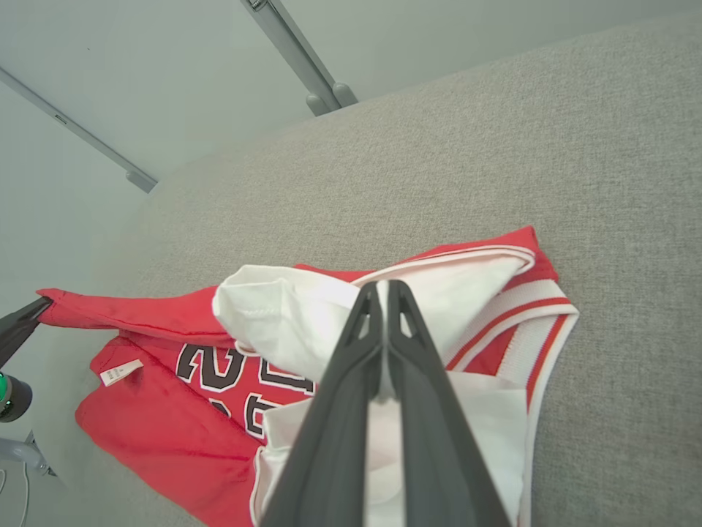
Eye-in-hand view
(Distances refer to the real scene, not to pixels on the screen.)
Now find how far pixel (456, 419) is from pixel (352, 213). Reply in plain English.
Close to 23.7 cm.
Let me know how far beyond pixel (352, 213) pixel (316, 162) sits along the viewing direction. Reply in plain English.
Looks like 7.7 cm.
Estimate the distance that separates pixel (329, 214) and pixel (276, 378). Reply in plain English.
Around 14.0 cm.
How far does pixel (109, 471) sit from pixel (527, 137)? Reply in plain English.
About 45.6 cm, straight-line.
Which one is less deep in the scene, pixel (456, 419) or pixel (276, 378)? Reply in plain English.
Pixel (456, 419) is closer to the camera.
i need the depth for pixel (527, 137)
Reply in plain English.
It's roughly 23.4 cm from the lens.
What's the camera depth reading for pixel (109, 471)? Reply in plain English.
Roughly 34.0 cm.
What's the camera depth reading for pixel (329, 214)? Reply in plain English.
30.9 cm from the camera.
